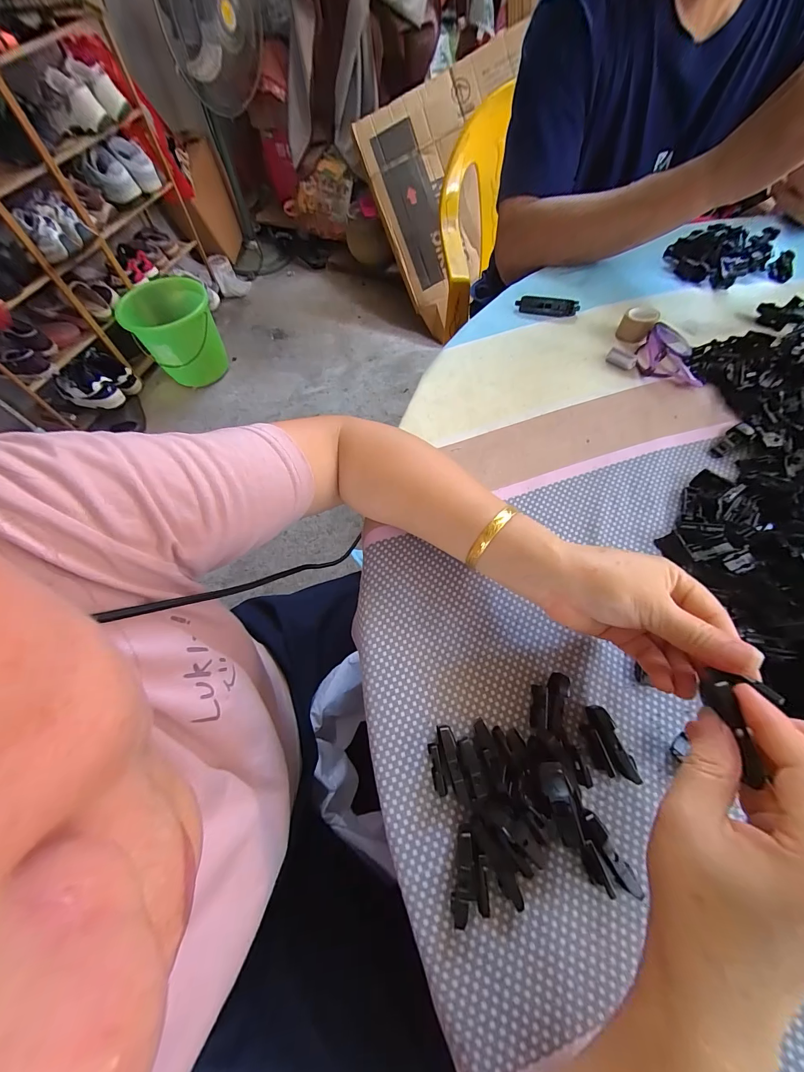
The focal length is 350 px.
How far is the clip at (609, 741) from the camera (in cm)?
23.1
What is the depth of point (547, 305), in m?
0.431
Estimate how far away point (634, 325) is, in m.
0.391
